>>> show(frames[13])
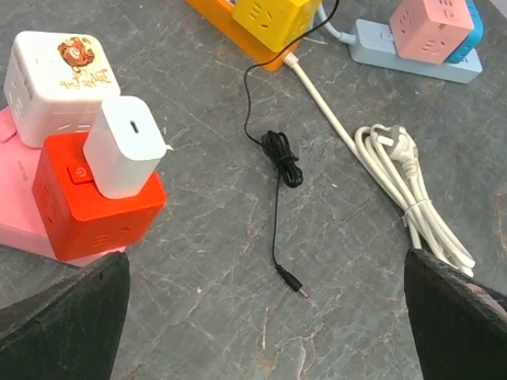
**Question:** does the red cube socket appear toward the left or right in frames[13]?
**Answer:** left

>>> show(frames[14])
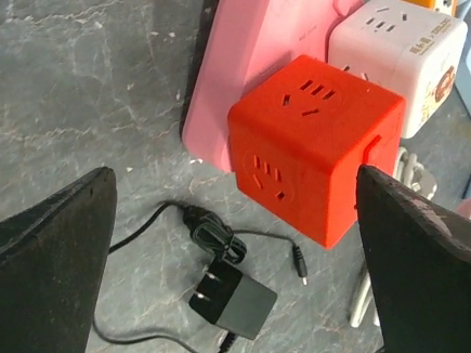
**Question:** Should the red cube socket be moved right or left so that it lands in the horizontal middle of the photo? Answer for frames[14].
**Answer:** left

